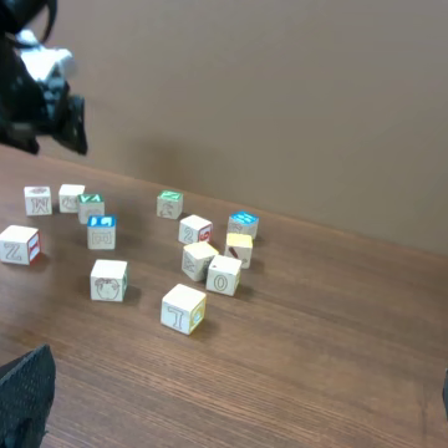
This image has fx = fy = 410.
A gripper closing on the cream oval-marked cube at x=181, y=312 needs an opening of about 4 cm.
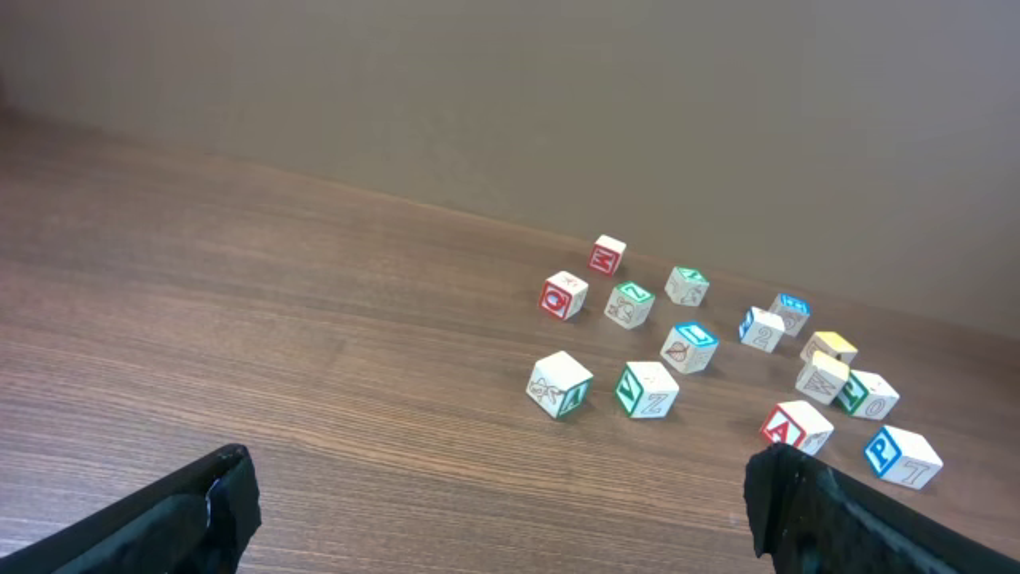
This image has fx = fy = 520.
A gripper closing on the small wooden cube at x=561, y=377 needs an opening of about 4 cm.
